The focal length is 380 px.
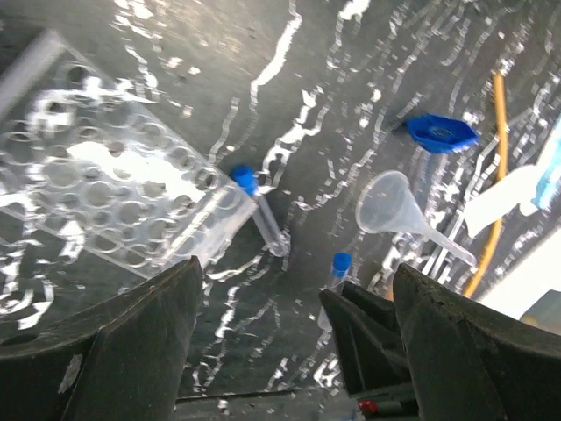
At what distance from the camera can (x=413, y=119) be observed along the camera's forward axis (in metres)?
0.318

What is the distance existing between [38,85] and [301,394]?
39.6 cm

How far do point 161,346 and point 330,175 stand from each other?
8.78 inches

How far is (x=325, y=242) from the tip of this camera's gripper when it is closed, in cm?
19.1

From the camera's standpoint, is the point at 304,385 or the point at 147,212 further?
the point at 304,385

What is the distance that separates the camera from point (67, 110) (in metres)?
0.195

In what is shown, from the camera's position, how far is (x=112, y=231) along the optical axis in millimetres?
237

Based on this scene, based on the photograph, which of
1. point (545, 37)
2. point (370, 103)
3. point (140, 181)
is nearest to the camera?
point (140, 181)

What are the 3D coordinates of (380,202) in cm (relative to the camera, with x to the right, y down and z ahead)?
(9.4, -0.8, 34.9)

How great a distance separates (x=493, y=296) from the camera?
579 mm

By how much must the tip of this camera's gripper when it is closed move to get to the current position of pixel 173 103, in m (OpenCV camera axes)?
(-0.067, -0.080, 0.071)

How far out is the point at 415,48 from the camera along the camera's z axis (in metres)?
0.287

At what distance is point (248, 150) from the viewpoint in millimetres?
258

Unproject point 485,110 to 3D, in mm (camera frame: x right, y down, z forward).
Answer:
(204, -99, 365)

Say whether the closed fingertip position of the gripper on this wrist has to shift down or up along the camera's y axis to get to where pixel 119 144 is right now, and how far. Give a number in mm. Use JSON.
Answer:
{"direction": "up", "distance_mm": 56}

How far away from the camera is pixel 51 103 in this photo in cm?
19.1

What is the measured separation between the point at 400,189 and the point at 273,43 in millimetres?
190

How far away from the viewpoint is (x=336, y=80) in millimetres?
266

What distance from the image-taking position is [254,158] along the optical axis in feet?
0.862

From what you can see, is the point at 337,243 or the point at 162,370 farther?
the point at 337,243

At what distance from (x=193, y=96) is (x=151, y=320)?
0.160 metres

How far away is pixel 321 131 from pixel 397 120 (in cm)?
7.7

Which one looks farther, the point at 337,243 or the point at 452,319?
the point at 337,243

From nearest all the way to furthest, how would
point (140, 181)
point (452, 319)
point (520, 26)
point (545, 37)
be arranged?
point (452, 319) → point (140, 181) → point (520, 26) → point (545, 37)

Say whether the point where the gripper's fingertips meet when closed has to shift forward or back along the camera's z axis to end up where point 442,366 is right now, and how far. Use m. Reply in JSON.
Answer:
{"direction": "back", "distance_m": 0.060}

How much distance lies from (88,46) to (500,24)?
32.5 centimetres

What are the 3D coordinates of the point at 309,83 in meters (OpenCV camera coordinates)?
(0.020, -0.086, 0.257)
